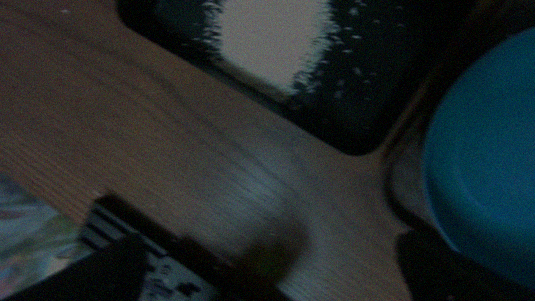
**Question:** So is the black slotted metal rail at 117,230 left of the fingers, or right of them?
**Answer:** left

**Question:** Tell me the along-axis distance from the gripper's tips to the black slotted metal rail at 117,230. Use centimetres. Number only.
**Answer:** 16.3

